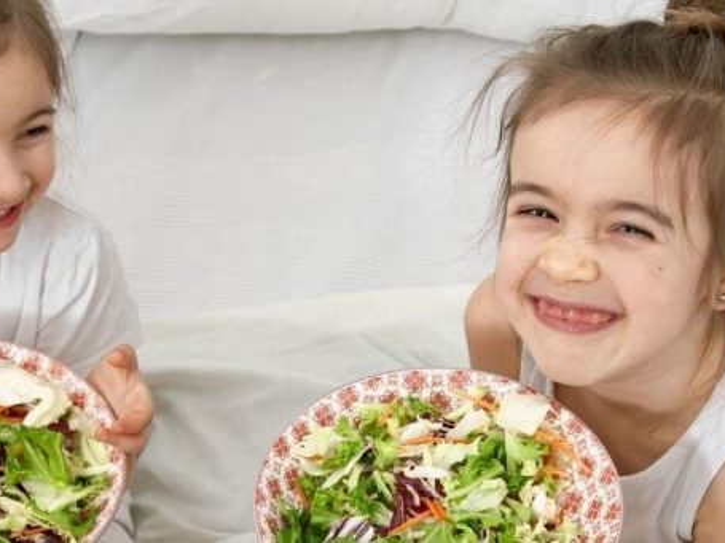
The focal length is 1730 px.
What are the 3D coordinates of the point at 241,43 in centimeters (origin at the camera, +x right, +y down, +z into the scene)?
(-15, -29, 216)

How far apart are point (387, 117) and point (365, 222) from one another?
184mm

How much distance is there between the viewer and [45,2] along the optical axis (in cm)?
150

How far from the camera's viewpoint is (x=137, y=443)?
4.44 feet

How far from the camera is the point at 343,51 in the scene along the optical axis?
85.3 inches

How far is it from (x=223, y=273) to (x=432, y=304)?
242mm

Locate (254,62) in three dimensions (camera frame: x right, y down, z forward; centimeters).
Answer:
(-13, -26, 214)

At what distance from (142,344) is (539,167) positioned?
2.17ft

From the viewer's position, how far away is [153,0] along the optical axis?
6.72 feet

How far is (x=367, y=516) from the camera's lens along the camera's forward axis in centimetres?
120

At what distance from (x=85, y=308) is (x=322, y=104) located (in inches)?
26.6

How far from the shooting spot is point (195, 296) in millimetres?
1877

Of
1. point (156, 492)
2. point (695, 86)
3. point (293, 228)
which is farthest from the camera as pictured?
point (293, 228)

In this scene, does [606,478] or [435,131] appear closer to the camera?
[606,478]

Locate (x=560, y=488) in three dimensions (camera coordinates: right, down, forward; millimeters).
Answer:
(141, 155, 1245)

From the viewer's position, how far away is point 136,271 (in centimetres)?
189

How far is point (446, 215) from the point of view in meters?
1.95

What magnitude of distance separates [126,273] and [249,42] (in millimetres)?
420

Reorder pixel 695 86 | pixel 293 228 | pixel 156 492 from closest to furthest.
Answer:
1. pixel 695 86
2. pixel 156 492
3. pixel 293 228

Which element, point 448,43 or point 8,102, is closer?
point 8,102

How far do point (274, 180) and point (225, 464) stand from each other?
1.54ft

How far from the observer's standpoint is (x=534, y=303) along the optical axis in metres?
1.25

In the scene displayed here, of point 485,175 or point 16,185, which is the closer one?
point 16,185
